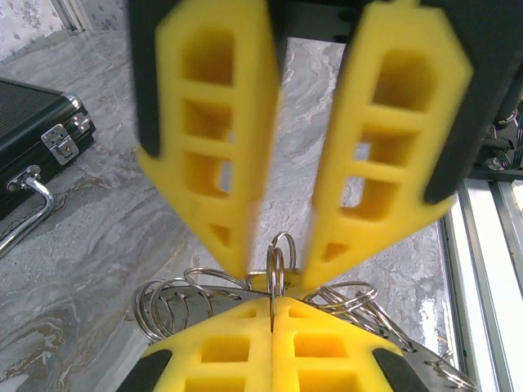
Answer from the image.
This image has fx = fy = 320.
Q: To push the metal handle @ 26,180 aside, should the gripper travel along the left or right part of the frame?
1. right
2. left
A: 2.
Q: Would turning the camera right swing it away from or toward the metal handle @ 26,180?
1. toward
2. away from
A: 2.
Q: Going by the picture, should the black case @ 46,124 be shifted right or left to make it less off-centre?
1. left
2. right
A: 2.
